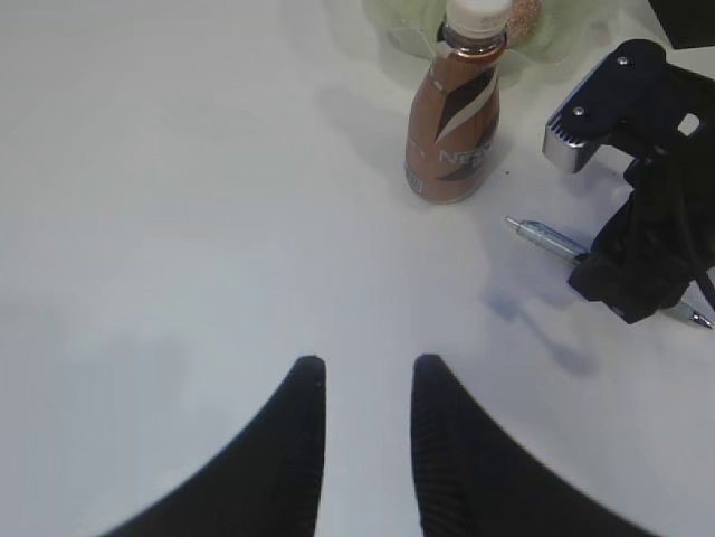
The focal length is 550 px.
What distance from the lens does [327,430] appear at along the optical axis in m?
0.34

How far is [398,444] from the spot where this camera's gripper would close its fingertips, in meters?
0.23

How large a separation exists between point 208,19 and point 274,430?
0.50 meters

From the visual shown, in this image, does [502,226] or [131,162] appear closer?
[502,226]

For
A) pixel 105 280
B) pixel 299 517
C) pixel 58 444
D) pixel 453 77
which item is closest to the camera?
pixel 299 517

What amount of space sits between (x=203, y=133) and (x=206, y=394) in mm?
211

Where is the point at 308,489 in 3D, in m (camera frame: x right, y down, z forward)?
(-0.008, 0.041, 0.095)

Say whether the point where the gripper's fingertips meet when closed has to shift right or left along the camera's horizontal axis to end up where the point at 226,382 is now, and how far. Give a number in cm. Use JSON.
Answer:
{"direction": "left", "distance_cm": 8.8}

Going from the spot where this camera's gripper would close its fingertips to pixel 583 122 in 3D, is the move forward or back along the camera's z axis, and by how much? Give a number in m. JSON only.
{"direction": "forward", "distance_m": 0.120}

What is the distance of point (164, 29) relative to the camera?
499mm

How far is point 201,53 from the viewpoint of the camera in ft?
1.59

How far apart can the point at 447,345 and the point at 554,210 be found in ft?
0.44

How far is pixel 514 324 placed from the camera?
0.37 metres

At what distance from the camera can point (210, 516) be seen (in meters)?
0.06

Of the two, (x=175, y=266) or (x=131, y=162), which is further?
(x=131, y=162)

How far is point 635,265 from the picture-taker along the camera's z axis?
0.878 feet

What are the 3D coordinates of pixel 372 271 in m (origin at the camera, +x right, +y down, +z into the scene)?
(0.010, 0.015, 0.390)

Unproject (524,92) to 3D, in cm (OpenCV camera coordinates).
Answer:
(13.9, -13.2, 46.1)

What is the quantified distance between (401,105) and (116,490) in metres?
0.34

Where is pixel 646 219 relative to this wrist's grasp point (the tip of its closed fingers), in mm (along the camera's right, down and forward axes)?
(129, -46, 133)

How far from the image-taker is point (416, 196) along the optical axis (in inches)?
16.42

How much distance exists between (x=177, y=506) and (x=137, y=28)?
0.52 metres

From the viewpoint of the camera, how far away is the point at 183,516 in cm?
6.4

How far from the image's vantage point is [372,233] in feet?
1.32

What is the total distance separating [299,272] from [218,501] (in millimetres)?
324

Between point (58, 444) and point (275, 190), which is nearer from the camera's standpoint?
point (58, 444)

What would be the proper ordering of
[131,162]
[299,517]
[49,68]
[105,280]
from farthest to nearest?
[49,68], [131,162], [105,280], [299,517]
